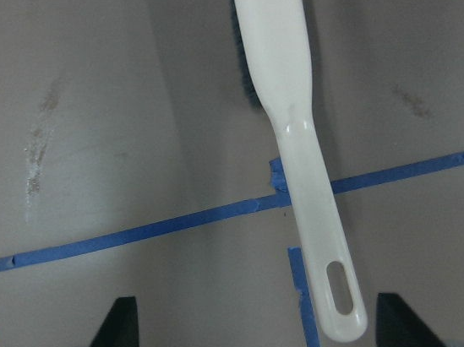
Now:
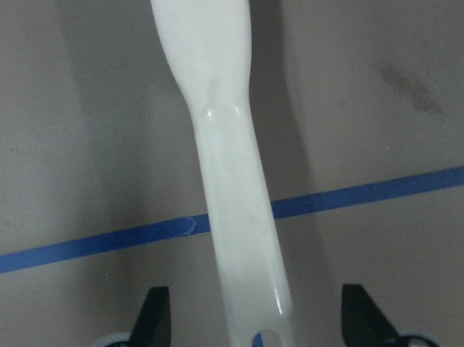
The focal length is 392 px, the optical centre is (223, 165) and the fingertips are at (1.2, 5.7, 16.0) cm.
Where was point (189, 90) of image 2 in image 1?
[274, 113]
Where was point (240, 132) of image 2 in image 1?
[309, 140]
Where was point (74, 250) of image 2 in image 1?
[164, 228]
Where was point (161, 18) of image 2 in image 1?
[253, 63]
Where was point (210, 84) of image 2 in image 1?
[289, 109]
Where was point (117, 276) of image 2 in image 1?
[201, 245]
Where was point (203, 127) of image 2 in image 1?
[284, 137]
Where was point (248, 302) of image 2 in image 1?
[321, 246]
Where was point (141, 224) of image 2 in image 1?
[219, 205]
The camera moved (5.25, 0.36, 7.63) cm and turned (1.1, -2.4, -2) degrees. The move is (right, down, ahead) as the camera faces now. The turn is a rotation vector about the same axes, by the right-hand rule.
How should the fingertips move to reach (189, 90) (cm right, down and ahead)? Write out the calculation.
In image 1: (274, 113)
Lens distortion: small
Corrected for the turn = (274, 113) rotated by (-1.1, 2.4, 2) degrees = (292, 122)
Shift in x = 292 - 189 = 103 px
Pixels from centre = 292 - 223 = 69 px
Depth = (focal length × move right - pixels from centre × move ahead) / shift = (392 × 5.25 - 69 × 7.63) / 103 = (2058 - 526.47) / 103 = 1531.53 / 103 = 14.9 cm
Right of the camera = (x - centre x) × depth / focal length = (189 - 223) × 14.9 / 392 = -1.3 cm
Down from the camera = (y - centre y) × depth / focal length = (90 - 165) × 14.9 / 392 = -2.9 cm
From the fingertips = (right, down, depth) - fingertips = (-1.3, -2.9, 14.9) - (1.2, 5.7, 16.0) = (-2.5, -8.6, -1.1) cm
Is that point where the fingertips would close? no
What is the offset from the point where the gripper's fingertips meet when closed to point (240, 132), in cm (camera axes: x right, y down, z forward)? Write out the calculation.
In image 1: (309, 140)
Lens distortion: small
Corrected for the turn = (309, 140) rotated by (-1.1, 2.4, 2) degrees = (327, 151)
Shift in x = 327 - 240 = 87 px
Pixels from centre = 327 - 223 = 104 px
Depth = (focal length × move right - pixels from centre × move ahead) / shift = (392 × 5.25 - 104 × 7.63) / 87 = (2058 - 793.52) / 87 = 1264.48 / 87 = 14.5 cm
Right of the camera = (x - centre x) × depth / focal length = (240 - 223) × 14.5 / 392 = 0.6 cm
Down from the camera = (y - centre y) × depth / focal length = (132 - 165) × 14.5 / 392 = -1.2 cm
From the fingertips = (right, down, depth) - fingertips = (0.6, -1.2, 14.5) - (1.2, 5.7, 16.0) = (-0.6, -6.9, -1.5) cm
Is that point where the fingertips would close? no
